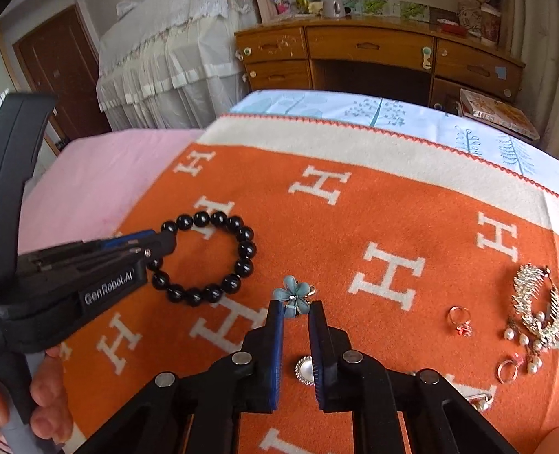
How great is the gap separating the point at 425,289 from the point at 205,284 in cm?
16.7

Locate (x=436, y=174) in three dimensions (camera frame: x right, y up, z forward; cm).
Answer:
(15.5, 5.6, 21.0)

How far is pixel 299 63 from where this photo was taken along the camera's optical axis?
0.910 m

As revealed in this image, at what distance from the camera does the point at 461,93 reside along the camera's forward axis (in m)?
0.551

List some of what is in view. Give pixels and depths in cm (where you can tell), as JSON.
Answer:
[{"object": "blue flower brooch", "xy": [293, 293], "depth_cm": 12.6}, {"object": "bracelet", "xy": [242, 250]}, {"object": "round pearl brooch", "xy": [304, 370], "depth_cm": 13.3}]

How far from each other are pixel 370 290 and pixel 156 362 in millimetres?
171

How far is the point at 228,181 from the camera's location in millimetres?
264

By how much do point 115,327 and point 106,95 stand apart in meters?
2.175

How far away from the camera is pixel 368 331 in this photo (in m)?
0.142

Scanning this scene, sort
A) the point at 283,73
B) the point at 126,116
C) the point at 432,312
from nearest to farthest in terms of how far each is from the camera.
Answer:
the point at 432,312, the point at 283,73, the point at 126,116

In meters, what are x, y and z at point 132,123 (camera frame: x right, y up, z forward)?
(-1.132, 0.814, 1.564)

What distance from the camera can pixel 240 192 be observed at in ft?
0.812

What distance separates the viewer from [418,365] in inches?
4.72

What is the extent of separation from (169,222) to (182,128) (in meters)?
1.437

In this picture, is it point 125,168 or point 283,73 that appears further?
point 283,73

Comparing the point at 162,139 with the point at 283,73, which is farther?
the point at 283,73

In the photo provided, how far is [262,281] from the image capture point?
182 millimetres

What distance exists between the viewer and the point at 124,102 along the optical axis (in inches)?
56.33
